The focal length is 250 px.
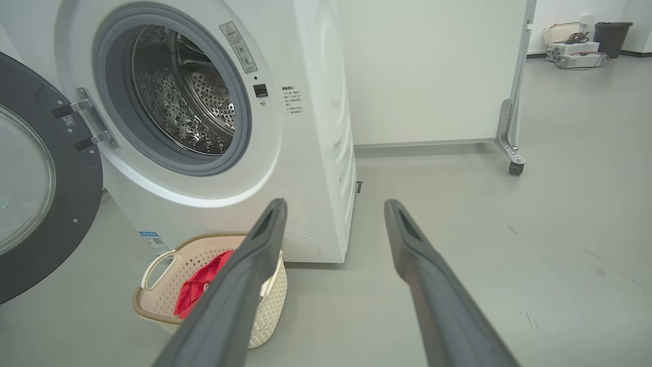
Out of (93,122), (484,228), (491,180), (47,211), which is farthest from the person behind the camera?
(491,180)

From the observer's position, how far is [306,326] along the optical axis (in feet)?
1.779

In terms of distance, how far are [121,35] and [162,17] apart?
10.4 cm

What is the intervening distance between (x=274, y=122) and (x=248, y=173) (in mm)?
135

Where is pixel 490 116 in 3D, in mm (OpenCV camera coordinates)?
(634, -316, 916)

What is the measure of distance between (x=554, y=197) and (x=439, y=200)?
0.338 meters

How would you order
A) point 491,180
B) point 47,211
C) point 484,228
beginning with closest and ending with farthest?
point 47,211
point 484,228
point 491,180

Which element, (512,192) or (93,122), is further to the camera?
(512,192)

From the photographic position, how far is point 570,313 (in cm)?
46.0

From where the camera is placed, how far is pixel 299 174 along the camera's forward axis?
19.43 inches

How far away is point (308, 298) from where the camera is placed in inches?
23.71

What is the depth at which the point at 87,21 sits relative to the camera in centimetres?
41.2

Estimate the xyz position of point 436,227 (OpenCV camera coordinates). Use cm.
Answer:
(33.5, 7.8, 72.4)

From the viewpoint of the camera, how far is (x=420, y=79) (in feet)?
2.903

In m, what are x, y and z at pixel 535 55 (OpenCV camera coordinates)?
(2.142, -1.460, 2.369)

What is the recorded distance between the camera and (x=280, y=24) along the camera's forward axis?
0.361m

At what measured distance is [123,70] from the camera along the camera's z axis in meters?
0.499

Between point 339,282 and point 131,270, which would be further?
point 131,270

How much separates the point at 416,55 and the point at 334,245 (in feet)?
2.363

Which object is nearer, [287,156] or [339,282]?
[287,156]

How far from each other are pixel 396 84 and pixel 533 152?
622 mm

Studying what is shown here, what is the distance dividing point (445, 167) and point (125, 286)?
3.834 feet

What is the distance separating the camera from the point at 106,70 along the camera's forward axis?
461 millimetres
